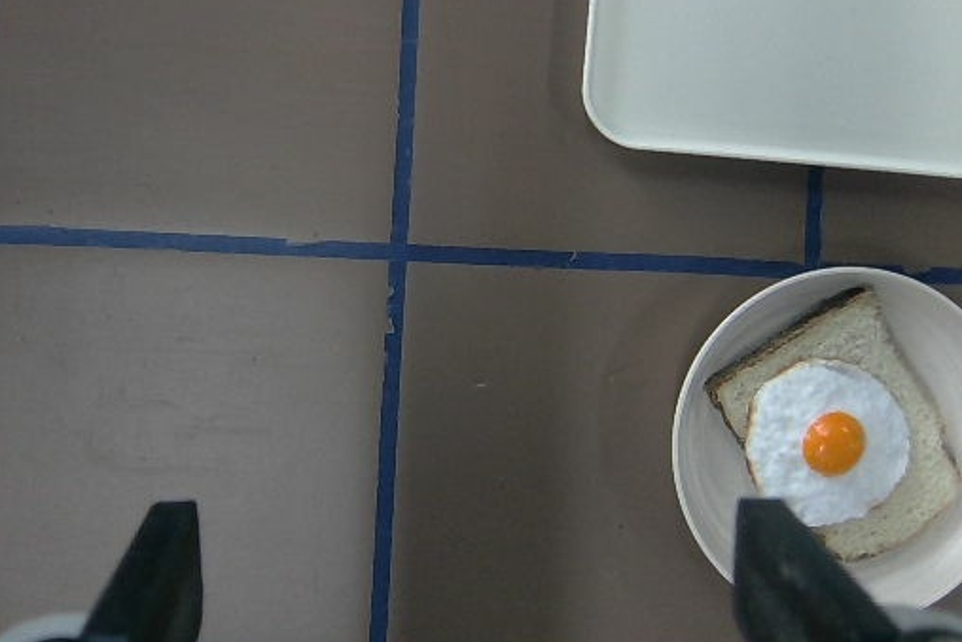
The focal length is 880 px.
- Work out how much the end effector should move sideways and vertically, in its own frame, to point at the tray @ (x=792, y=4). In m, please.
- In gripper coordinates, pointing the fingers straight at the tray @ (x=792, y=4) calls for a shift of 0.217 m right and 0.135 m up.
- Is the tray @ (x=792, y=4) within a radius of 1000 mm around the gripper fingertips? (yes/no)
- Yes
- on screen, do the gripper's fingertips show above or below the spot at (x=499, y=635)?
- The gripper's fingertips appear above the spot at (x=499, y=635) in the photo.
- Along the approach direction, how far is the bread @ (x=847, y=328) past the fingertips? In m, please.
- 0.327 m more.
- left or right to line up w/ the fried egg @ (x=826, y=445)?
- Right, no doubt.
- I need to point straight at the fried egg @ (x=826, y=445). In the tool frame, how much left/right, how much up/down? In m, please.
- Move the gripper 0.220 m right and 0.106 m down.
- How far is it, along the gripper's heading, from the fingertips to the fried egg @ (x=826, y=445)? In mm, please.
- That'd be 305 mm.
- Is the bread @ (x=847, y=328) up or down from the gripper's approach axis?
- In the gripper's frame, pointing straight at the bread @ (x=847, y=328) requires the gripper to move down.
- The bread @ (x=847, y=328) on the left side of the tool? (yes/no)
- No
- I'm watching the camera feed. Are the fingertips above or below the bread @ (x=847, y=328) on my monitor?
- The fingertips appear below the bread @ (x=847, y=328) in the image.
